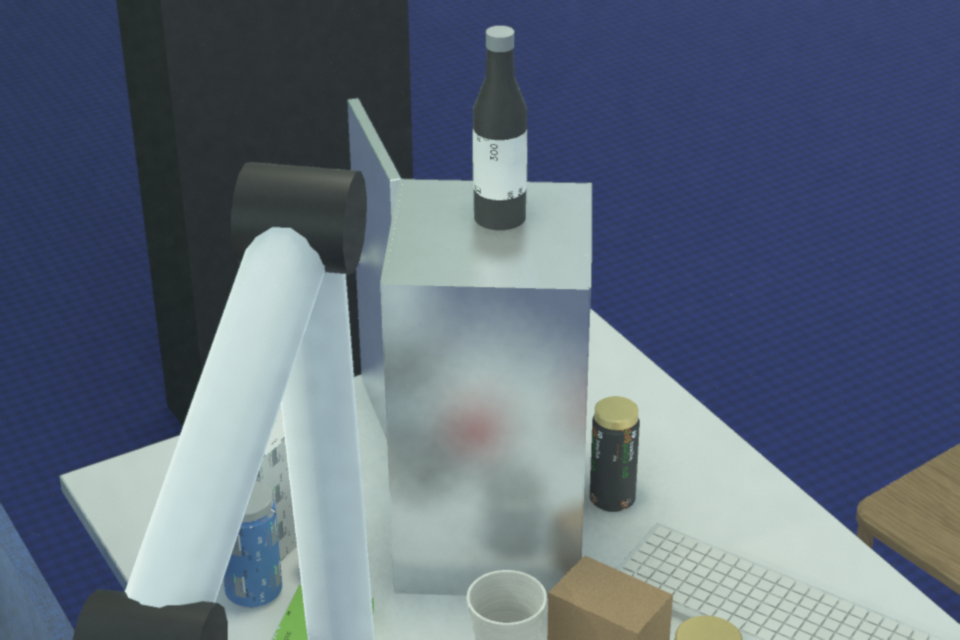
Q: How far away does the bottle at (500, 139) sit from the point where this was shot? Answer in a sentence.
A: The photo places the bottle at (500, 139) at a depth of 1.99 metres.
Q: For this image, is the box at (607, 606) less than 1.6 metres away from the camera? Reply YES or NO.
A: NO
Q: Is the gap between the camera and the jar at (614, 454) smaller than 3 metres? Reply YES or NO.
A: YES
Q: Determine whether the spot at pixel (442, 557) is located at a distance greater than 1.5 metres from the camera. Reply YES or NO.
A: YES
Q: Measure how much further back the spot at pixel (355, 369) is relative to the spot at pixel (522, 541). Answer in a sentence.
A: How much farther the spot at pixel (355, 369) is than the spot at pixel (522, 541) from the camera: 1.76 metres.
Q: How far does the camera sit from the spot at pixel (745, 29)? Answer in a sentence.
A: The spot at pixel (745, 29) lies at roughly 5.64 metres from the camera.
